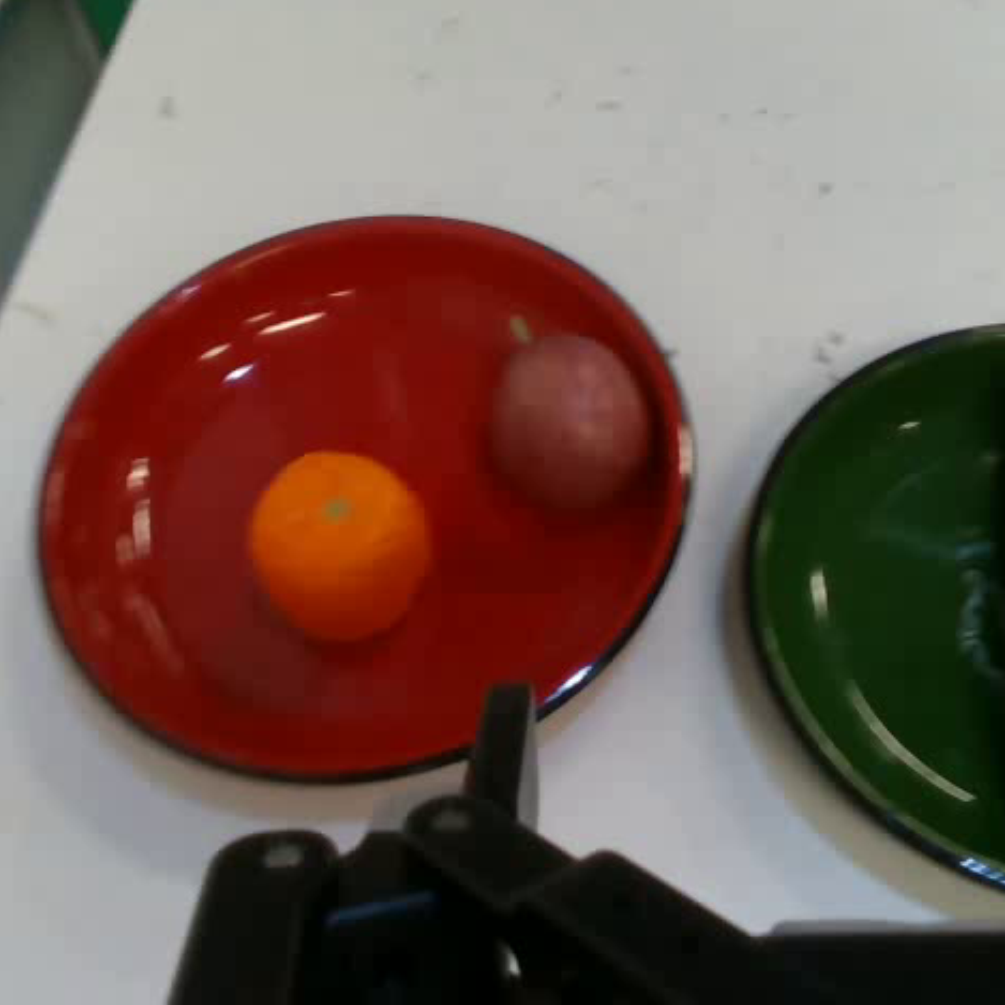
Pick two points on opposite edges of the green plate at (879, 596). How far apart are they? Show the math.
True size ~ 19.1 cm
Edges: (879, 359), (986, 884)
Size in pixels = sqrt((986 - 879)**2 + (884 - 359)**2) = 536 px
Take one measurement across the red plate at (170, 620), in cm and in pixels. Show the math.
True size ~ 23.4 cm
Edges: (71, 648), (654, 344)
Size in pixels = sqrt((654 - 71)**2 + (648 - 344)**2) = 657 px
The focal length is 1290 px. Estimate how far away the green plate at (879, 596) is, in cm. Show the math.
Distance = focal length * true size / size in pixels = 1290 * 19.1 / 536 = 46.0 cm
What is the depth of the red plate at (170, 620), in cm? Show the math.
Distance = focal length * true size / size in pixels = 1290 * 23.4 / 657 = 45.9 cm
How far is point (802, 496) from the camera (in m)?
0.476
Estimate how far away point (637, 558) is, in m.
0.470
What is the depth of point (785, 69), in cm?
62.2
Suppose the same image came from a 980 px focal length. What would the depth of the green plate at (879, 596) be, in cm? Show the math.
Distance = focal length * true size / size in pixels = 980 * 19.1 / 536 = 34.9 cm
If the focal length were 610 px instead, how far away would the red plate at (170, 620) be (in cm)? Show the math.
Distance = focal length * true size / size in pixels = 610 * 23.4 / 657 = 21.7 cm
